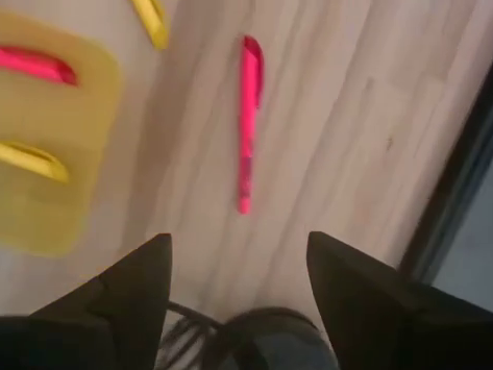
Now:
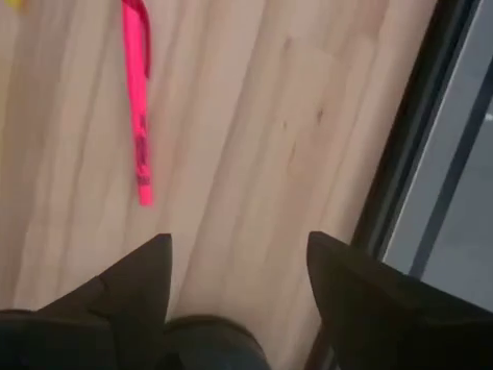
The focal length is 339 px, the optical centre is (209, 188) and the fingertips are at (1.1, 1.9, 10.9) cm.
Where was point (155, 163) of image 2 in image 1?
[254, 180]
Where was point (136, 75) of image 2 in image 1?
[248, 104]
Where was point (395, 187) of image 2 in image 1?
[452, 203]
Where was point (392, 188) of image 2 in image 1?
[448, 204]
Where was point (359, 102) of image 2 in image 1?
[422, 135]
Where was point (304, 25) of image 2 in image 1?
[385, 69]
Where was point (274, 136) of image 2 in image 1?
[349, 163]
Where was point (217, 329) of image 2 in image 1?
[282, 319]
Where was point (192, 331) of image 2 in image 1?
[269, 321]
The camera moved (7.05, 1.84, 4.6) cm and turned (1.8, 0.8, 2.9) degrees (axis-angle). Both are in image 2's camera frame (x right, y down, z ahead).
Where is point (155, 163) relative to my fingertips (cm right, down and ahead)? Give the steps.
In image 1: (254, 180)
Lens distortion: small
Corrected for the turn = (254, 180) rotated by (-1.8, -0.8, -2.9) degrees = (249, 189)
Disparity in x = 249 − 155 = 94 px
Pixels from centre = 249 − 209 = 40 px
Depth = (focal length × move right − pixels from centre × move ahead) / disparity = (339 × 7.05 − 40 × 4.6) / 94 = (2389.95 − 184) / 94 = 2205.95 / 94 = 23.5 cm
Right of the camera = (x − centre x) × depth / focal length = (155 − 209) × 23.5 / 339 = -3.7 cm
Down from the camera = (y − centre y) × depth / focal length = (163 − 188) × 23.5 / 339 = -1.7 cm
From the fingertips = (right, down, depth) − fingertips = (-3.7, -1.7, 23.5) − (1.1, 1.9, 10.9) = (-4.8, -3.6, 12.6) cm
Between the fingers? no
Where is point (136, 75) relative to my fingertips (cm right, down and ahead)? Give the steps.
In image 1: (248, 104)
Lens distortion: small
Corrected for the turn = (248, 104) rotated by (-1.8, -0.8, -2.9) degrees = (239, 114)
Disparity in x = 239 − 136 = 103 px
Pixels from centre = 239 − 209 = 30 px
Depth = (focal length × move right − pixels from centre × move ahead) / disparity = (339 × 7.05 − 30 × 4.6) / 103 = (2389.95 − 138) / 103 = 2251.95 / 103 = 21.9 cm
Right of the camera = (x − centre x) × depth / focal length = (136 − 209) × 21.9 / 339 = -4.7 cm
Down from the camera = (y − centre y) × depth / focal length = (75 − 188) × 21.9 / 339 = -7.3 cm
From the fingertips = (right, down, depth) − fingertips = (-4.7, -7.3, 21.9) − (1.1, 1.9, 10.9) = (-5.8, -9.2, 11.0) cm
Between the fingers? no
